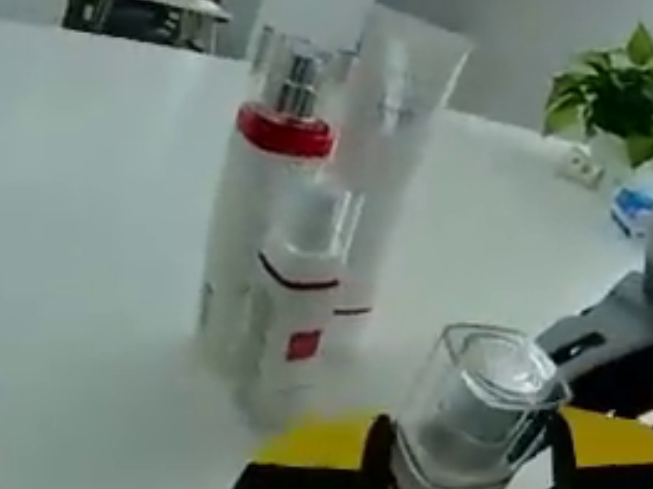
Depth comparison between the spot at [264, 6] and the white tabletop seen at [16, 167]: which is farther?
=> the spot at [264, 6]
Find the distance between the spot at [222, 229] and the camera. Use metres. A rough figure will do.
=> 0.24m
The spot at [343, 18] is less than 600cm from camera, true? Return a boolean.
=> true
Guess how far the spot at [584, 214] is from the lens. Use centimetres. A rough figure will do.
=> 77cm
